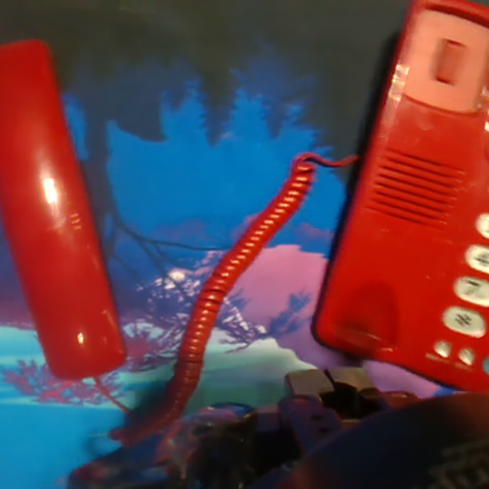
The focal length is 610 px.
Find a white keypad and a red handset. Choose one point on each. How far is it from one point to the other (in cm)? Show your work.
White keypad: at (486, 260), depth ≈ 34.8 cm
Red handset: at (37, 177), depth ≈ 33.8 cm
Gap across the image ≈ 25.5 cm
Depth gap = 34.8 - 33.8 = 1.0 cm
Total distance = √(gap across the image² + depth gap²) = √(25.5² + 1.0²) = 25.5 cm
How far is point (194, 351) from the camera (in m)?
0.369
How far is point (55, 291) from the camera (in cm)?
34.1
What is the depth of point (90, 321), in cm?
34.5
